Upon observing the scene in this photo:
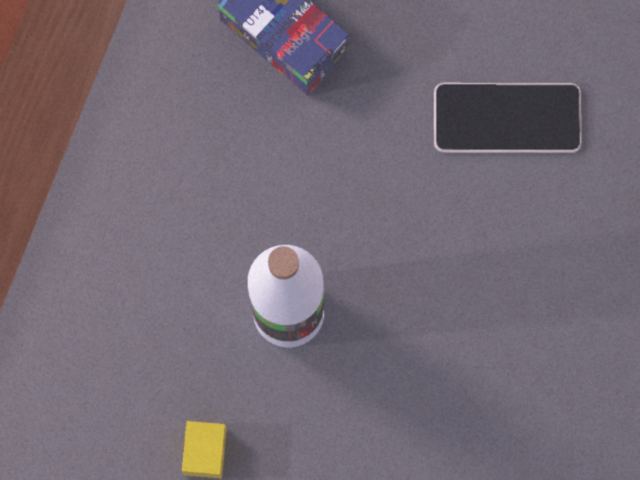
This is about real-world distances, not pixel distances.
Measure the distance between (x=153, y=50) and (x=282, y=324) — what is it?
1.278ft

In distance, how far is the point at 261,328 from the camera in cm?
288.5

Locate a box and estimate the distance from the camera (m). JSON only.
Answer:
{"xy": [289, 37], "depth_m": 2.927}

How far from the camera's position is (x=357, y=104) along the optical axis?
9.795ft

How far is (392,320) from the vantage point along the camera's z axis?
2940 millimetres

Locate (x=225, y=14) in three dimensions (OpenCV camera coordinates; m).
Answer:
(-0.102, -0.243, 2.954)

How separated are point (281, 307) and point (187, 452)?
0.232 metres

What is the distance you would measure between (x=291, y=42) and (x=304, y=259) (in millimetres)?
298

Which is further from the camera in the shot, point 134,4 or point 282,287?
point 134,4

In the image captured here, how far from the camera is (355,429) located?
9.575 feet

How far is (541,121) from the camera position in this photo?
2972 mm

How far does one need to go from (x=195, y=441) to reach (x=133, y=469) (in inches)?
3.25

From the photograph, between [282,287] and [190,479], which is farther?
[190,479]

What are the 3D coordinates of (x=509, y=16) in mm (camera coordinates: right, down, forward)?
(207, -244, 3003)

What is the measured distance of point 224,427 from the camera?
2.879m

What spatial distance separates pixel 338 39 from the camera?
115.22 inches

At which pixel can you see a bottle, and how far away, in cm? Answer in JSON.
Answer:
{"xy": [286, 295], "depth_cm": 271.7}

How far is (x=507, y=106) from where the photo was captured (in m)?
2.976

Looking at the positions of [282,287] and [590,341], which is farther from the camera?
[590,341]
